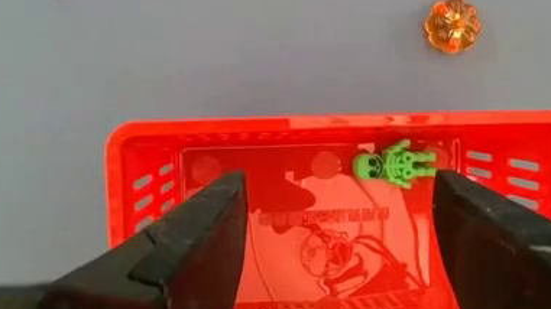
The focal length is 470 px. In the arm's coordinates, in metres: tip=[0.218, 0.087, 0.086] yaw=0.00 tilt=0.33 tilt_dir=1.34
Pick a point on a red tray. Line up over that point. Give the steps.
Red tray: pixel (346, 305)
Spot straight below the gripper: (309, 149)
Gap right in the image ~ 0.017 m
Gap up in the image ~ -0.070 m
Image right, in the arm's axes = (cos(yaw), sin(yaw)) = (cos(0.00), sin(0.00)) = (1.000, 0.000)
Image up, in the arm's axes = (-sin(yaw), cos(yaw)) = (0.000, 1.000)
Move = gap right * image right + gap up * image up = 0.017 * (1.000, 0.000) + (-0.070) * (0.000, 1.000) = (0.017, -0.070) m
Target = tip + move = (0.218, 0.087) + (0.017, -0.070) = (0.235, 0.017) m
Length of the move = sqrt(0.017**2 + (-0.070)**2) = 0.072 m
Lined up before the move (within 0.02 m)? 0.072 >= 0.02, so no
